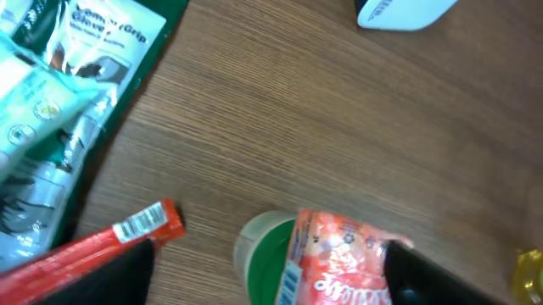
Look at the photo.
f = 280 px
To land the fingertips on the yellow bottle at 529,274, translate the gripper 26.0 cm to the right, 15.4 cm down and 12.9 cm forward.
